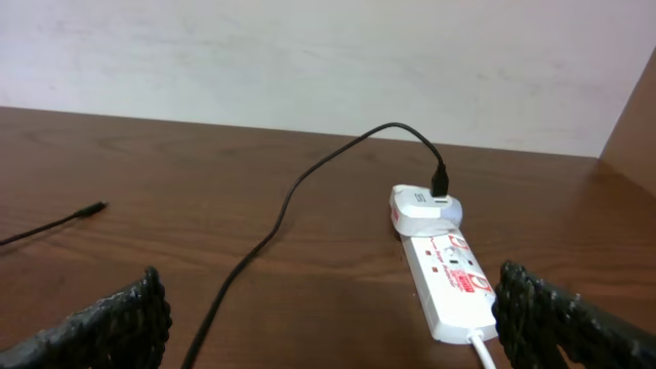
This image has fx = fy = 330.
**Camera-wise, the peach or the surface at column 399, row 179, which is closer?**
not in this picture

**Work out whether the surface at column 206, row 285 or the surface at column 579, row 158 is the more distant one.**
surface at column 579, row 158

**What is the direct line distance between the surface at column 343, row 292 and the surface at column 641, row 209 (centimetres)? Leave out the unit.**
48.7

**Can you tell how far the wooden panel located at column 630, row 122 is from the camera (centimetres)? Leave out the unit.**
58.0

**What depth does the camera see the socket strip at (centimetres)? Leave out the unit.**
29.4

